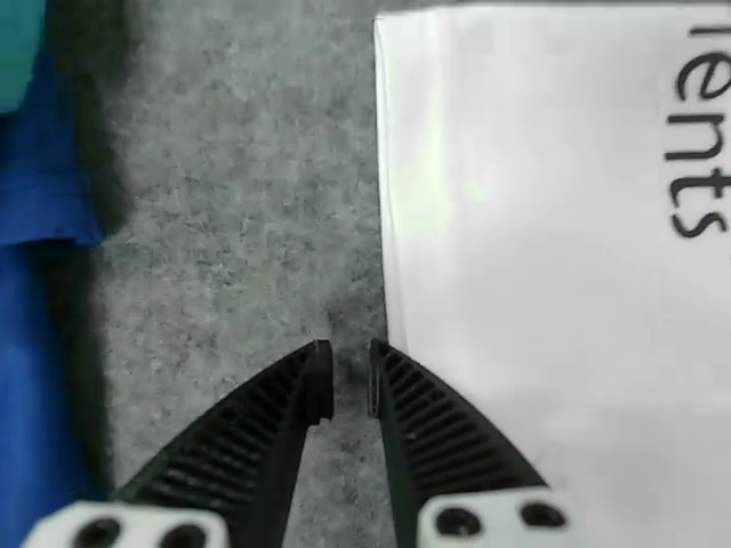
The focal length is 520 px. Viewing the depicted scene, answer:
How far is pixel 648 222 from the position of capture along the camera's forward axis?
13.0cm

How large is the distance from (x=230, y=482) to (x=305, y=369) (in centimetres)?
3.3

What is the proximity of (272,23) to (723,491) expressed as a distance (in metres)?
0.167

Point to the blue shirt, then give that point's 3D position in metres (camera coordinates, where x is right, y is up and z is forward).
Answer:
(47, 228), at (-0.072, 0.010, 0.123)

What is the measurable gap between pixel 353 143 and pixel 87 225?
0.070 metres

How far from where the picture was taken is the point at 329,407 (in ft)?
0.387

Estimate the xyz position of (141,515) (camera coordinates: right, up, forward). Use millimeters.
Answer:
(-30, -35, 74)

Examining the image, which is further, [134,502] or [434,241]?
[434,241]

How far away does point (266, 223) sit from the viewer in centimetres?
13.6

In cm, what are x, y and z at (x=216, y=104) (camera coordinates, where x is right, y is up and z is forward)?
(-3.5, 4.3, 13.3)

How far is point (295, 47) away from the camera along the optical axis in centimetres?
13.1

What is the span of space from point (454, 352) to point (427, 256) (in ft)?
0.085

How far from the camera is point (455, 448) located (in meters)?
0.092

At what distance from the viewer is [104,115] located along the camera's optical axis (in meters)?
0.134

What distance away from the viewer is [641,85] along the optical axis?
0.419 feet

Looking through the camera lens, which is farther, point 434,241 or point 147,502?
point 434,241

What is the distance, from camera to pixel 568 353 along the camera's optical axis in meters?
0.133
